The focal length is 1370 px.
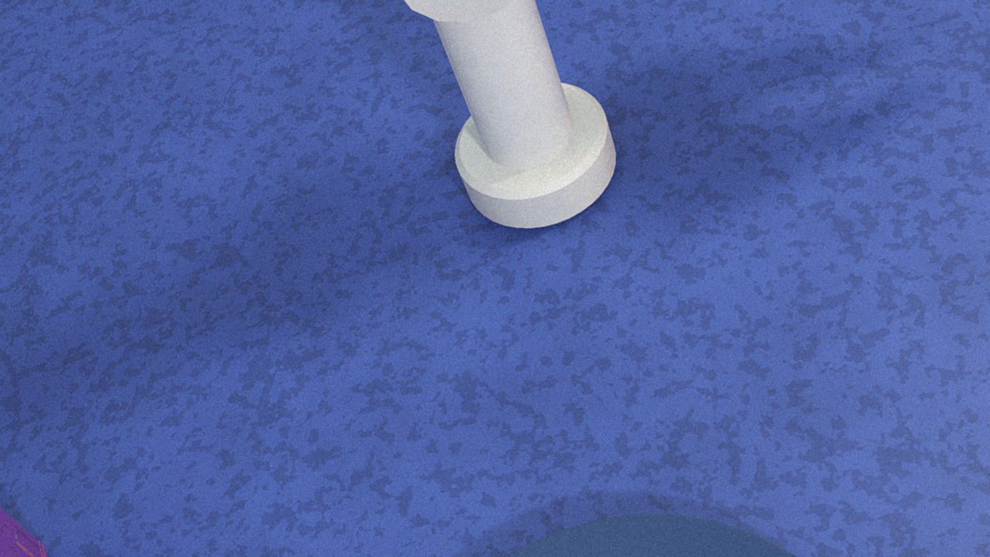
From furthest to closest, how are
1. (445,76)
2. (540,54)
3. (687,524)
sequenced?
(445,76) > (540,54) > (687,524)

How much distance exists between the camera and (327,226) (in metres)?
0.873

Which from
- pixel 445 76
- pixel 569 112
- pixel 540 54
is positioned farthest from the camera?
pixel 445 76

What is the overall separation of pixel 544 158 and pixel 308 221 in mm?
171

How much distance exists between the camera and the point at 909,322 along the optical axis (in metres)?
0.720

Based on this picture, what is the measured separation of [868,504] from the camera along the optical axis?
66.5 cm

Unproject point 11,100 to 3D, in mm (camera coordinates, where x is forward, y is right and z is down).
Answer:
(1040, -367, -135)

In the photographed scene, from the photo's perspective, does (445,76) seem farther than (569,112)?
Yes

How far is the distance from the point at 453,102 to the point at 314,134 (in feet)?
0.323

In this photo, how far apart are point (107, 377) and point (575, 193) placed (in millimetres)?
309

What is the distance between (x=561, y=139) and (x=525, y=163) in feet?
0.084

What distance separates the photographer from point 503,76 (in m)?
0.751

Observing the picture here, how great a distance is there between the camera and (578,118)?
0.823m

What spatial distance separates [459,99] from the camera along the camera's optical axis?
912mm

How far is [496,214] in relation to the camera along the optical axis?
2.704 feet

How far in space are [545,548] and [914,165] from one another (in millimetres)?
311

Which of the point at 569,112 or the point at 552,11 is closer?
the point at 569,112

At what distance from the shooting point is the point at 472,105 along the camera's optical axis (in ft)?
2.564

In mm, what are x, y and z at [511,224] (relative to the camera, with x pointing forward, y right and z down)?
(825, 10, -32)

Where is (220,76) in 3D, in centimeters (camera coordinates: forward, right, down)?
(99.2, -19.9, -14.6)

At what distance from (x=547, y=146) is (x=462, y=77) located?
71 millimetres

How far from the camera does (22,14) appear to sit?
1106 millimetres
